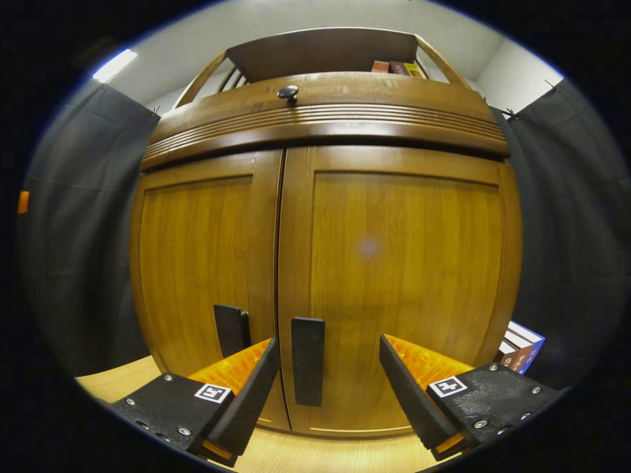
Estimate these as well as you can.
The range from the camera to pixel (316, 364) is 0.196 metres.
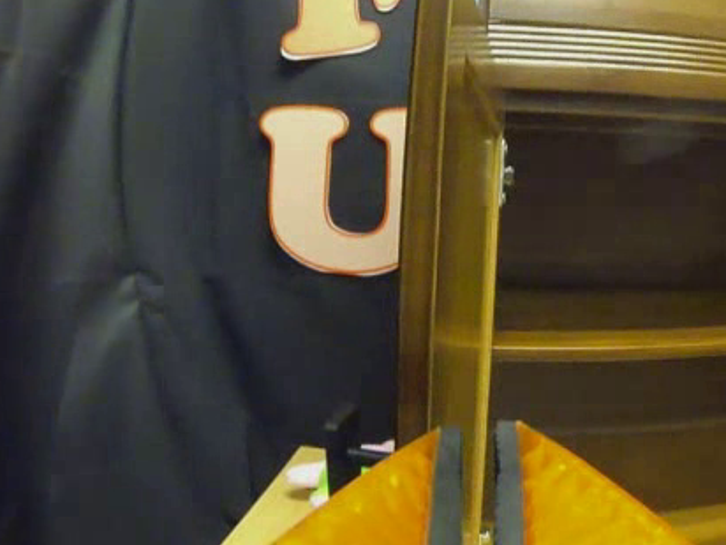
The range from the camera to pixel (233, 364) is 1.055 metres.
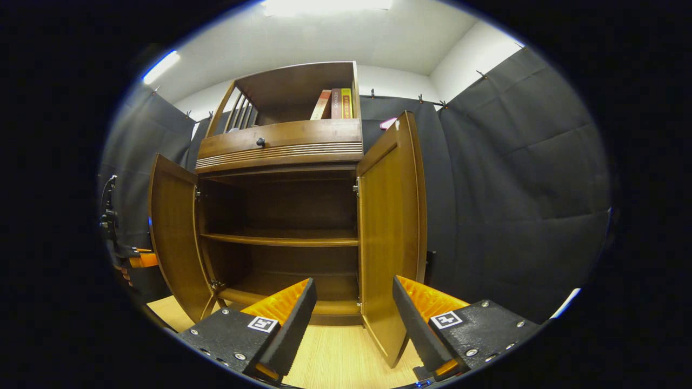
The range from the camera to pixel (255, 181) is 0.652 metres.
